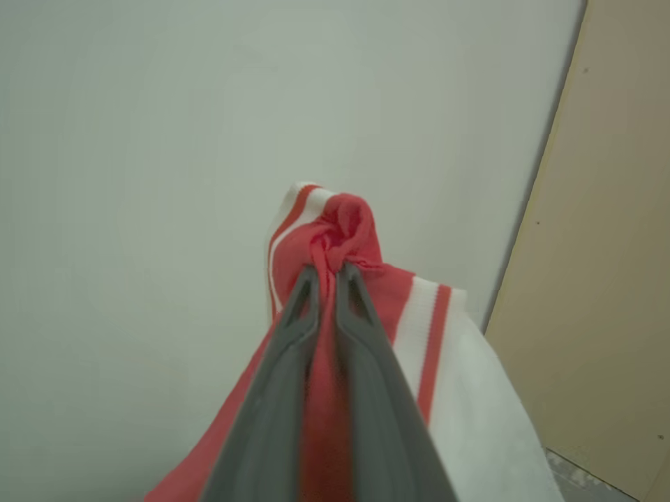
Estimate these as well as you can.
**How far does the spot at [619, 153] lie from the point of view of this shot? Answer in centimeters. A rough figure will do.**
70

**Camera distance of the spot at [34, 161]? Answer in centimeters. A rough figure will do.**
31

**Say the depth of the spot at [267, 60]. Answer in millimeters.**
423

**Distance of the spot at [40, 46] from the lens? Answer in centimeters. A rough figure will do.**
29

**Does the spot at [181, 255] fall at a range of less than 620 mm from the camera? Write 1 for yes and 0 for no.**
1

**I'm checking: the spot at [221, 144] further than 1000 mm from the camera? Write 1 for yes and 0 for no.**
0

